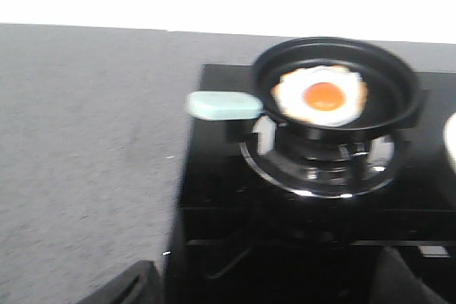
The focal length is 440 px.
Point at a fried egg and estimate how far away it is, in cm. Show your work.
Position in the image: (322, 94)
Opposite edges: (273, 95), (365, 95)
Size in pixels = 365 − 273 = 92 px
True size ≈ 9.1 cm
Distance from the camera = focal length × true size / size in pixels = 440 × 9.1 / 92 = 43.5 cm
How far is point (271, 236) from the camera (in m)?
0.389
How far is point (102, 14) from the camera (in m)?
0.650
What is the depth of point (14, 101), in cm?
51.6
